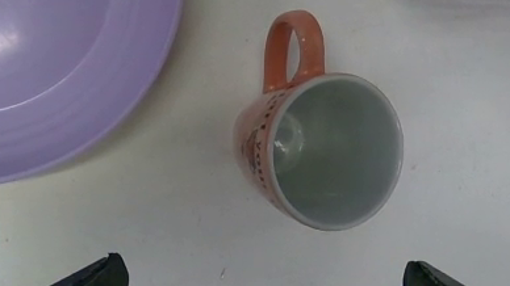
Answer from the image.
> The mug at (318,142) from the lilac plate at (24,7), distance? A rough figure will do.
Approx. 162 mm.
> How wide is the mug at (318,142) from the gripper's point of view? A rough figure will do.
Approx. 67 mm.
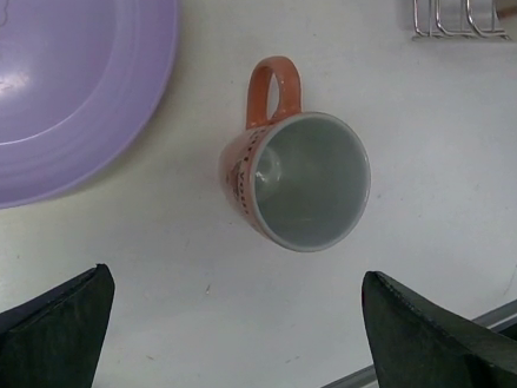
> The lilac plate at (26,48) from the mug at (296,172), distance? A rough figure will do.
Approx. 168 mm.
